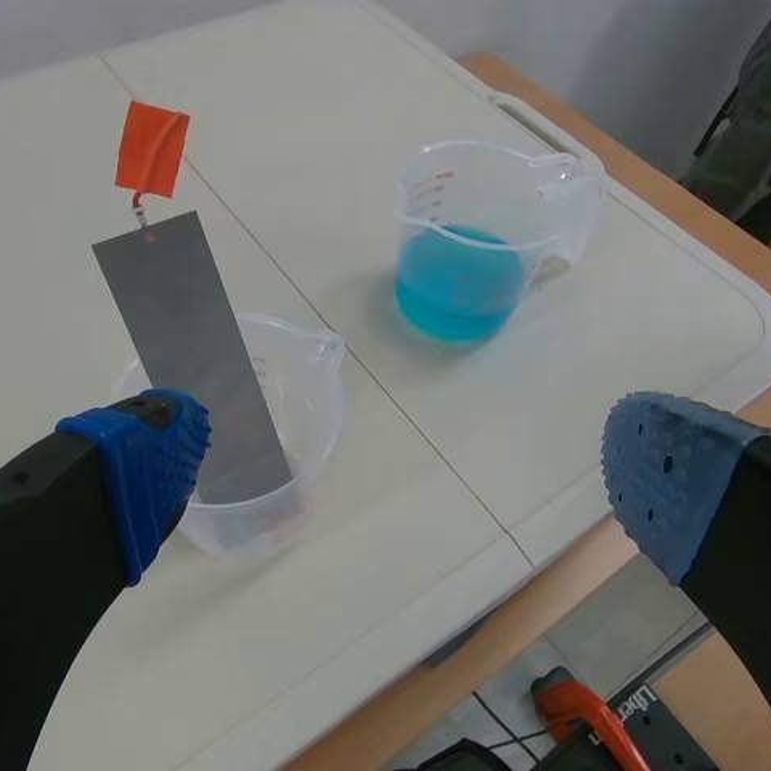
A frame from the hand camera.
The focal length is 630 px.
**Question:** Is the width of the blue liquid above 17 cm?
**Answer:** No

